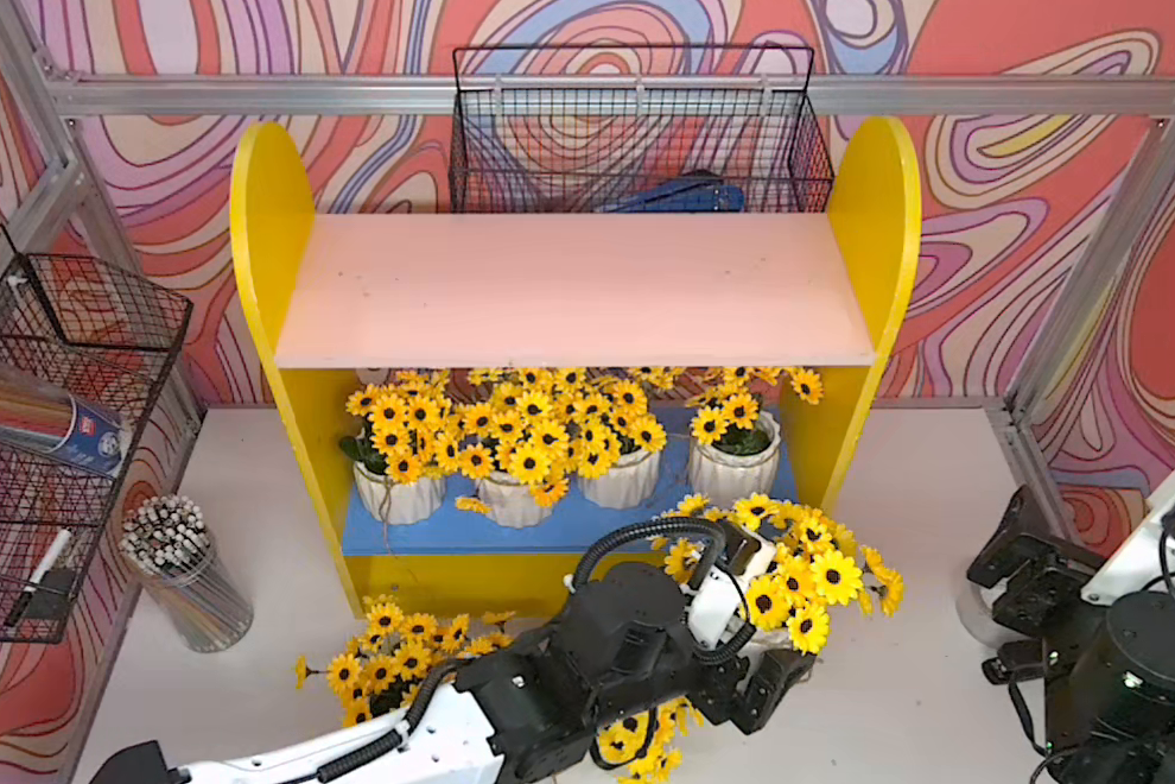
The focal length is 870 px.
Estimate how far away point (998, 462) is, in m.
1.175
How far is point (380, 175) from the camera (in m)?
1.004
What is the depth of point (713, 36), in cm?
89.9
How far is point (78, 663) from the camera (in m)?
0.992
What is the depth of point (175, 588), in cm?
88.9
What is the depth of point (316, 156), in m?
0.983
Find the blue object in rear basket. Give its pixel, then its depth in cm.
(699, 193), 90.4 cm
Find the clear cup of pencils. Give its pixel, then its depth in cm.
(169, 543), 84.9 cm
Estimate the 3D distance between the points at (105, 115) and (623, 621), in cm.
82.4
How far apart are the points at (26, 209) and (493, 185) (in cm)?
48.6
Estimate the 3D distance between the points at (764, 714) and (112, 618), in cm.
80.7
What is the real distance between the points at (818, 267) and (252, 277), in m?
0.478
